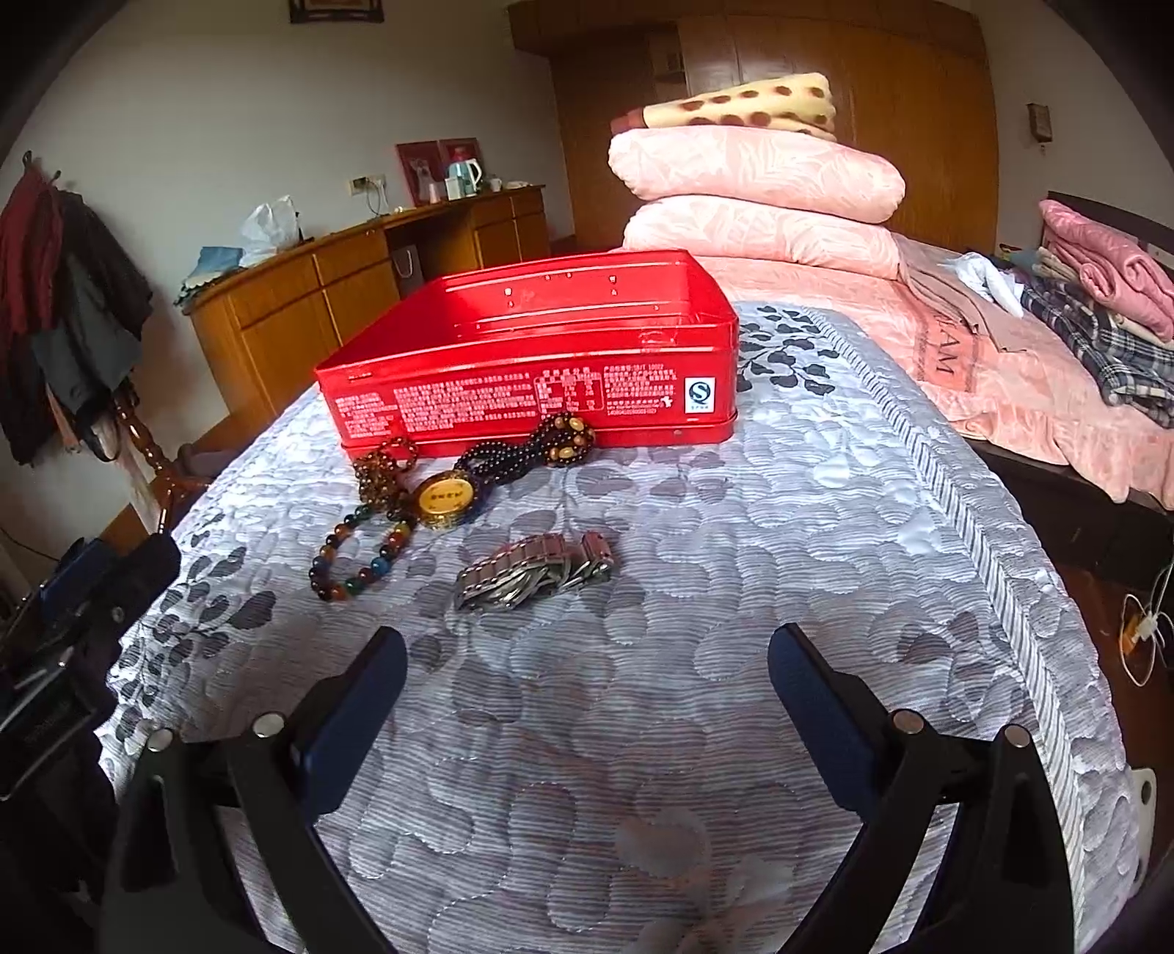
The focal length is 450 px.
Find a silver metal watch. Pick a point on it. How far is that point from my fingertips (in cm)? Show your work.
Where the fingertips would meet: at (591, 624), depth ≈ 12.9 cm
Silver metal watch: at (544, 564), depth ≈ 16.6 cm
Ahead = object depth - fingertip depth = 16.6 - 12.9 = 3.7 cm
Right of the fingertips ≈ -1.7 cm
Down from the fingertips ≈ -1.3 cm
Straight-line distance = sqrt(ahead^2 + right^2 + down^2) = sqrt(3.7^2 + (-1.7)^2 + (-1.3)^2) = 4.3 cm
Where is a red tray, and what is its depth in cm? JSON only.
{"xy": [621, 339], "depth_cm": 20.5}
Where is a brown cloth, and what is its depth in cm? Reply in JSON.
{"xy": [931, 282], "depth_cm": 62.8}
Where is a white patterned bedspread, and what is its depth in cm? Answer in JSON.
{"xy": [588, 770], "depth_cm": 11.8}
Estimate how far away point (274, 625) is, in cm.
17.0
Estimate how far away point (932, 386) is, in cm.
61.5
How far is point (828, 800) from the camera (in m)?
0.096
